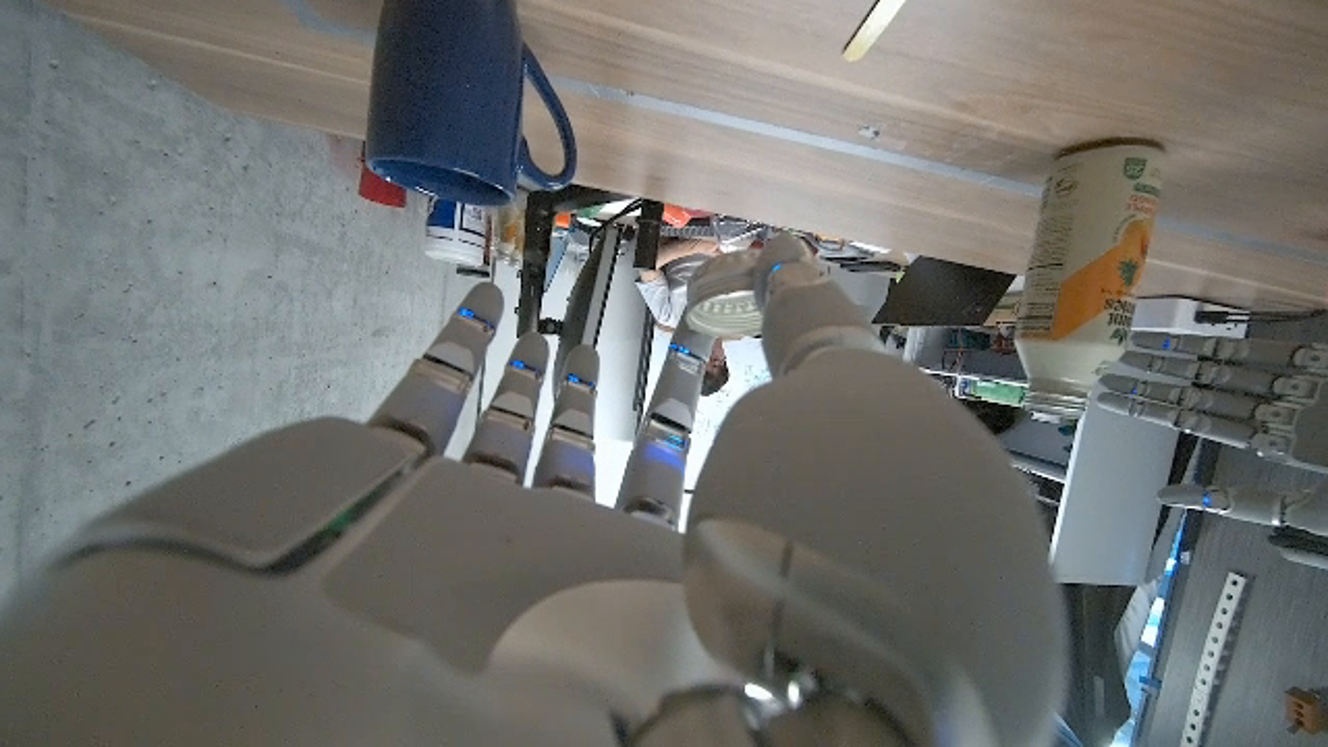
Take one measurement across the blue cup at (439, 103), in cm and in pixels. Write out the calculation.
Physical size ≈ 11.0 cm
Edge pixels: (368, 103), (561, 103)
Apparent size = 561 - 368 = 193 px
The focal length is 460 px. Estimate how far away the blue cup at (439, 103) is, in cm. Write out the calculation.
Depth = focal length · physical size / apparent size = 460 · 11.0 / 193 = 26.2 cm
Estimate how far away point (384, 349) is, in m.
1.092
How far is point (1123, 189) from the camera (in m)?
0.314
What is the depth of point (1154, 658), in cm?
166.6
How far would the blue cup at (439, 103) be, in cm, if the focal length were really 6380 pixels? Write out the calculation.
Depth = focal length · physical size / apparent size = 6380 · 11.0 / 193 = 363.6 cm
